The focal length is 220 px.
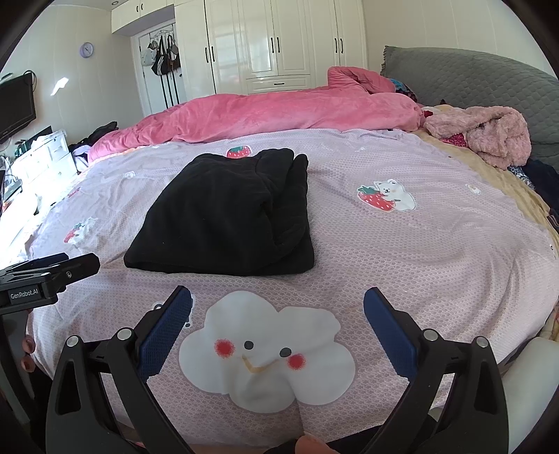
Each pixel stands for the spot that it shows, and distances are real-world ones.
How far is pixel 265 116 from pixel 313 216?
15.47 inches

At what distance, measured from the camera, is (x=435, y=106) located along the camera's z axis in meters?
0.887

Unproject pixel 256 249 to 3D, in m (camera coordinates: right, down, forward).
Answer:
(-0.018, 0.017, 0.177)

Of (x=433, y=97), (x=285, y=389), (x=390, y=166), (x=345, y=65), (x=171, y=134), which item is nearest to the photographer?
(x=285, y=389)

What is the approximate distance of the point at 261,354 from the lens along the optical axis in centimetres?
14.2

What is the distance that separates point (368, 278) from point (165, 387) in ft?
0.643

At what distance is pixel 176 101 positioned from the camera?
271.5 cm

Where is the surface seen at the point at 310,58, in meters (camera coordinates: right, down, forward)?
(0.415, -2.152, 2.028)

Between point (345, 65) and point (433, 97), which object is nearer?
point (433, 97)

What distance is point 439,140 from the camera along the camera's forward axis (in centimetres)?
60.5

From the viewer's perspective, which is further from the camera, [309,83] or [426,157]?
[309,83]

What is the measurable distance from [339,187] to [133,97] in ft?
12.109

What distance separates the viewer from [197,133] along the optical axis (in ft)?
1.929

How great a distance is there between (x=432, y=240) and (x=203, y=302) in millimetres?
266

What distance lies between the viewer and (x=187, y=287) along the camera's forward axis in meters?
0.192

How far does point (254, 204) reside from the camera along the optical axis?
192 mm

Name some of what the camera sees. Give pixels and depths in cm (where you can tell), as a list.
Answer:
- black garment [230,213]: 19.2 cm
- grey headboard [471,77]
- fluffy pink garment [485,132]
- pink duvet [279,108]: 51.6 cm

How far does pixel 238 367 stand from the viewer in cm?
13.4
